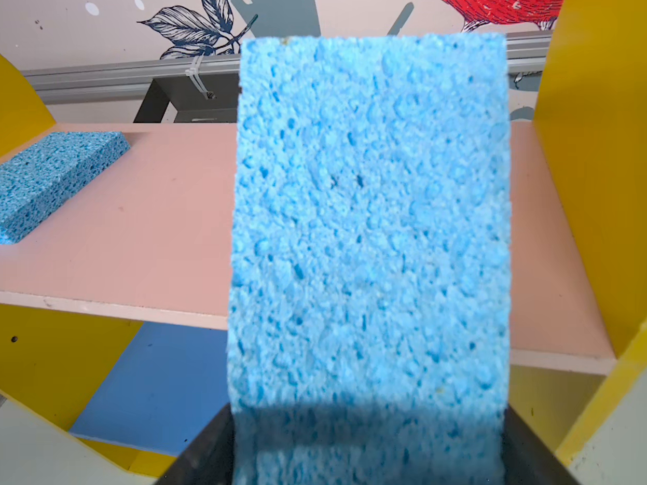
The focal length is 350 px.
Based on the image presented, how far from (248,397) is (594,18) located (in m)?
0.226

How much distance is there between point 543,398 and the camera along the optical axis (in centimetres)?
22.3

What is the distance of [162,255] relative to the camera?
23.1 centimetres

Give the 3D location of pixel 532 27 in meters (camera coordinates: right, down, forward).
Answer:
(0.257, -0.248, 0.388)

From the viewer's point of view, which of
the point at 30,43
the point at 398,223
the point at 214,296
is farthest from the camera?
the point at 30,43

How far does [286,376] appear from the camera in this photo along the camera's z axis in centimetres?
8.9

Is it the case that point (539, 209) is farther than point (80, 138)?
No

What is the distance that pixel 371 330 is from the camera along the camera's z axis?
3.35 inches

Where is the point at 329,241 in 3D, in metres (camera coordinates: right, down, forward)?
(0.002, 0.000, 0.086)

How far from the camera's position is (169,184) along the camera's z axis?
11.34 inches

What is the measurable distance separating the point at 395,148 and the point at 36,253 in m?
0.266

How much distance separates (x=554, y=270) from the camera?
16.9 centimetres

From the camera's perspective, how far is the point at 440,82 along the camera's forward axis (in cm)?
8.2

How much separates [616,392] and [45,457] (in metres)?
0.750

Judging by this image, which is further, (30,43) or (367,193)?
(30,43)

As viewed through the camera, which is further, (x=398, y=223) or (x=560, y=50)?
(x=560, y=50)

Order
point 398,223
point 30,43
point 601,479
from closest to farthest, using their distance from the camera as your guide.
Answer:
point 398,223 → point 601,479 → point 30,43

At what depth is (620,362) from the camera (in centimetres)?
13.4

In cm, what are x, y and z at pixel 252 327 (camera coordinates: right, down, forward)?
(-1.7, 1.9, 9.0)

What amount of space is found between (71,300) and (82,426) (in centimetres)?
33.1

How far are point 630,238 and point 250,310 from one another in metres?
0.147

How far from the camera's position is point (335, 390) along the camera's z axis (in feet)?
0.284

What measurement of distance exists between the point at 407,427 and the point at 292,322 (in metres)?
0.036
